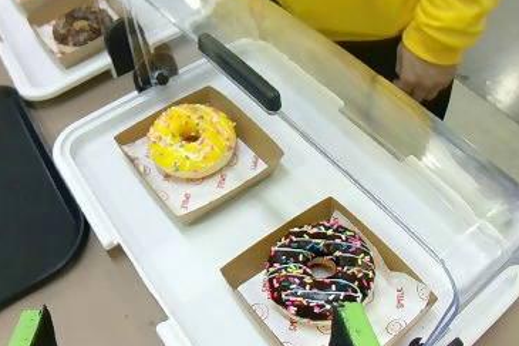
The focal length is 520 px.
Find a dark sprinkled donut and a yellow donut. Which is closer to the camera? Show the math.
Dark sprinkled donut: pixel (327, 244), depth ≈ 45.8 cm
Yellow donut: pixel (191, 137), depth ≈ 57.5 cm
Compare the depths: 45.8 < 57.5
Closer to the camera: dark sprinkled donut
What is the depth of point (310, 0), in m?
0.645
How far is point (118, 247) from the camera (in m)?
0.537
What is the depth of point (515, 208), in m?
0.327
